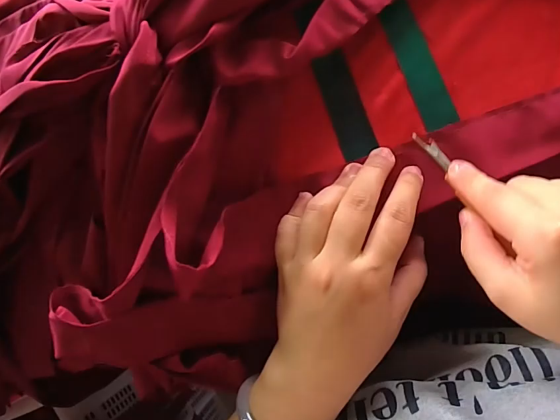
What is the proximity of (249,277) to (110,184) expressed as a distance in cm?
10.1

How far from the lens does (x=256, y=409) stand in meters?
0.25

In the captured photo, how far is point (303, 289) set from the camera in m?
0.22

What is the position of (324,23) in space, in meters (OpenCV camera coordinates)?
(0.020, -0.105, 0.216)

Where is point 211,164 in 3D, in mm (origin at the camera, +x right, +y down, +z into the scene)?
(-40, -25, 228)

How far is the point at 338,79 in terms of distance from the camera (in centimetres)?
24.6

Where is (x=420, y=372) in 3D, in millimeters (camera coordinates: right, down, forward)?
(98, 125, 277)

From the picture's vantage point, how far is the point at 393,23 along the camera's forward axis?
0.24 m

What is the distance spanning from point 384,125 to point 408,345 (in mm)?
172

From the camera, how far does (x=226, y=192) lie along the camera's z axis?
24.0cm

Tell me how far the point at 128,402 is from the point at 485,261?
0.78m

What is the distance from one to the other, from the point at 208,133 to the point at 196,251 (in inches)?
2.76

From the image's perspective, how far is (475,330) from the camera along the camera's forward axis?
282 millimetres

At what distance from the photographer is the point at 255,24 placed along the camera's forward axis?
239 mm

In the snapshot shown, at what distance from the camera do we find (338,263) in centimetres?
20.7

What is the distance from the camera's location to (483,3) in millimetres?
226
